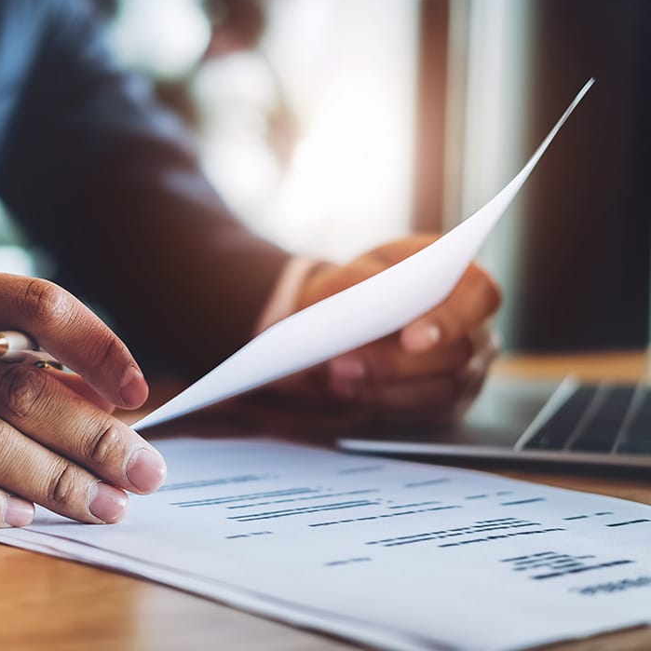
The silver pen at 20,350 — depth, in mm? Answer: 561 millimetres
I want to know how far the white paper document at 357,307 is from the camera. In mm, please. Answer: 608 millimetres
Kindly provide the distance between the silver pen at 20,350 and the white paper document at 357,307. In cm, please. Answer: 13.4 centimetres
